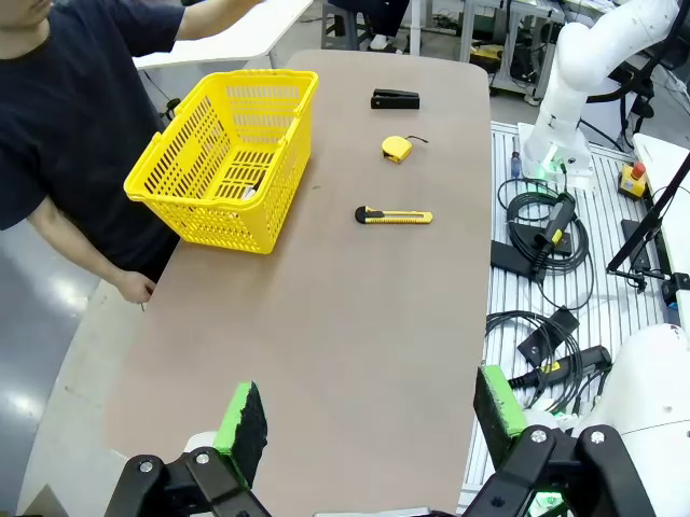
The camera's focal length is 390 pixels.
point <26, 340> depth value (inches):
64
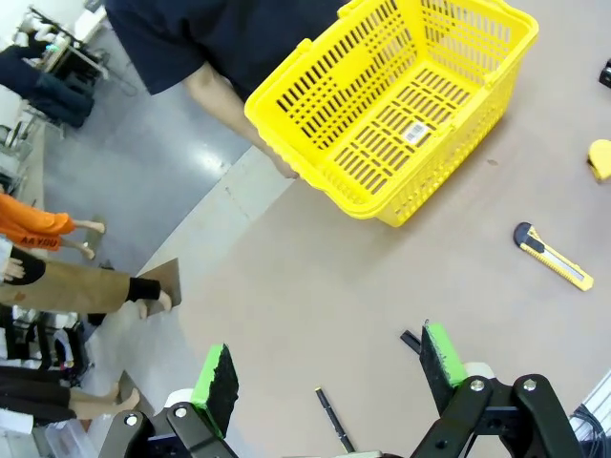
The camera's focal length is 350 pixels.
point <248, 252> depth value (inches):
25
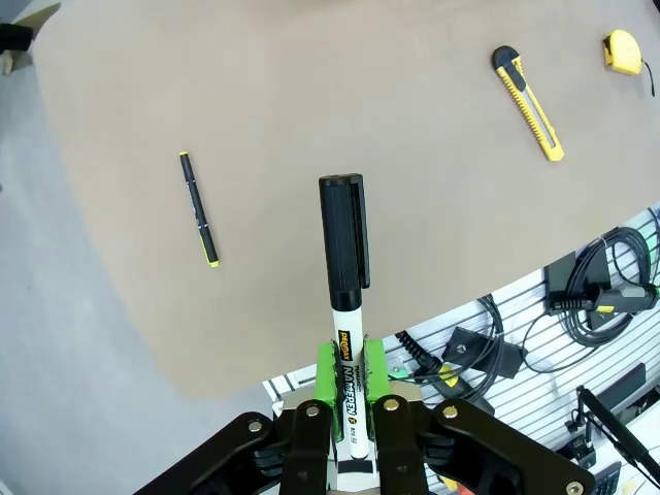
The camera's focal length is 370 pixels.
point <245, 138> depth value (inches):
15
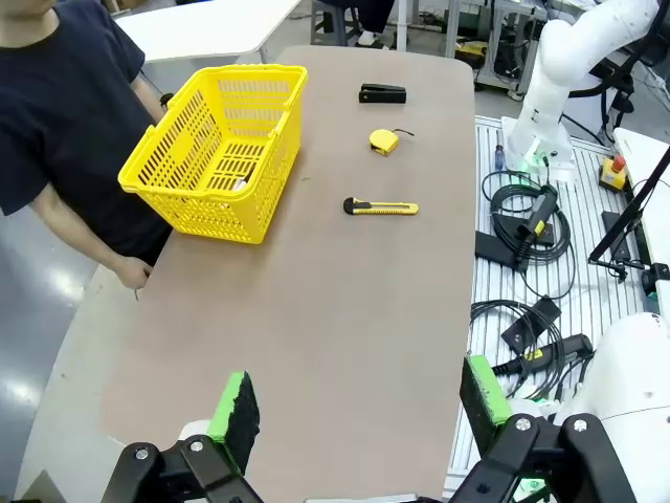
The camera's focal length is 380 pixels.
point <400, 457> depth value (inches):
20
